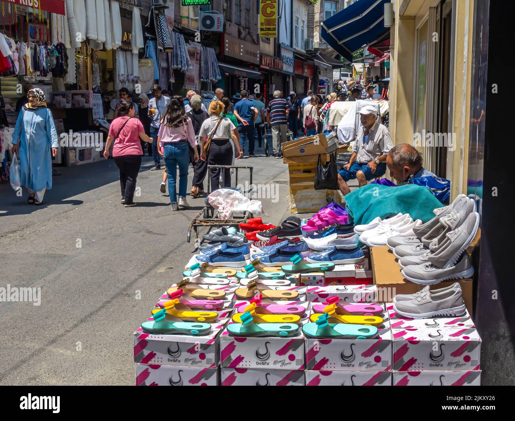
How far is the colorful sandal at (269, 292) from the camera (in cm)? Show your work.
Edges: (234, 291), (298, 292)
True size across the line of sight ~ 39.2 cm
Size in the image = sqrt((298 - 234)**2 + (292 - 291)**2) = 64 px
Focal length ~ 590 px
Distance = focal length * true size / size in the image = 590 * 39.2 / 64 = 361.4 cm
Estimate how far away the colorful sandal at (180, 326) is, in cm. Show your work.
Edges: (141, 323), (211, 326)
True size across the line of sight ~ 36.6 cm
Size in the image = sqrt((211 - 141)**2 + (326 - 323)**2) = 70 px
Distance = focal length * true size / size in the image = 590 * 36.6 / 70 = 308.5 cm
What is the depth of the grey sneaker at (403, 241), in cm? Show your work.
Edges: (386, 245), (417, 237)
True size across the line of sight ~ 21.6 cm
Size in the image = sqrt((417 - 386)**2 + (245 - 237)**2) = 32 px
Distance = focal length * true size / size in the image = 590 * 21.6 / 32 = 398.2 cm
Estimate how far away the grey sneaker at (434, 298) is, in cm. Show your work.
Edges: (392, 306), (463, 298)
True size across the line of sight ~ 38.5 cm
Size in the image = sqrt((463 - 392)**2 + (306 - 298)**2) = 71 px
Distance = focal length * true size / size in the image = 590 * 38.5 / 71 = 319.9 cm
